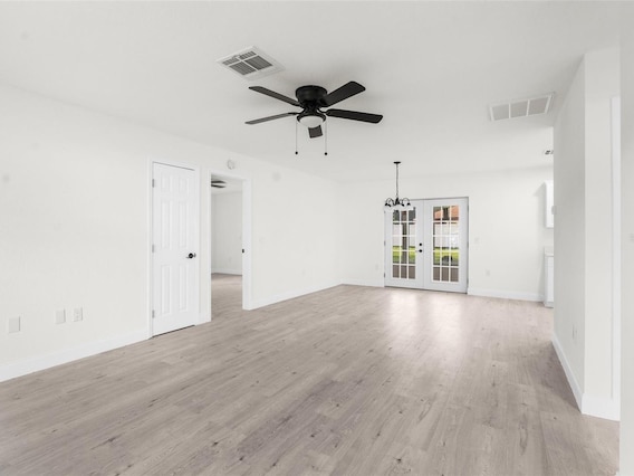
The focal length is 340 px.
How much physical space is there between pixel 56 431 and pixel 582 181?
13.5 feet

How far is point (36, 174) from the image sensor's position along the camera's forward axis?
3.18 metres

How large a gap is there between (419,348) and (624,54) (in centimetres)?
308

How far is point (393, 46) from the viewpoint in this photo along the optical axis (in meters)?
2.40

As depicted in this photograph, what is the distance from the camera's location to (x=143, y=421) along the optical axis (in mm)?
2331

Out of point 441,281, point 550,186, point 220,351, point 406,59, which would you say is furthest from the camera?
point 441,281

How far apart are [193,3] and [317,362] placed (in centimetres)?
310

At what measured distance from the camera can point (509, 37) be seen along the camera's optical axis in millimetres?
2293

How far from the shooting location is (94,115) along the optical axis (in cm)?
362

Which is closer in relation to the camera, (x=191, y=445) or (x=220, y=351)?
(x=191, y=445)

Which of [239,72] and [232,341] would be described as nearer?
[239,72]

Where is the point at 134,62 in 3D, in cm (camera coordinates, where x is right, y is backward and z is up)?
(-142, -259, 136)

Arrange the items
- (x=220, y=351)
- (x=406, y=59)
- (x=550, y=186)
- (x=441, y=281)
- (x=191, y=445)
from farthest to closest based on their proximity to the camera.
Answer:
(x=441, y=281)
(x=550, y=186)
(x=220, y=351)
(x=406, y=59)
(x=191, y=445)

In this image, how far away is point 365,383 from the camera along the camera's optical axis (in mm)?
2936

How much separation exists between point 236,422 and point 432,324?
11.1ft

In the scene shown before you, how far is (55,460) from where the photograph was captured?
6.32 feet

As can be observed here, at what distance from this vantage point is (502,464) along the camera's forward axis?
6.27 ft

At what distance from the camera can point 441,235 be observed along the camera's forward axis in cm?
770

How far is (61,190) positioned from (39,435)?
2.26m

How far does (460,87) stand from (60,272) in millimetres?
4262

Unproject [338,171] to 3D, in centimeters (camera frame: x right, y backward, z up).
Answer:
(46, -713, 140)

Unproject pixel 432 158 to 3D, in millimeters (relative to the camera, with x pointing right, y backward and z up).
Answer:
(1988, -5828, 1375)
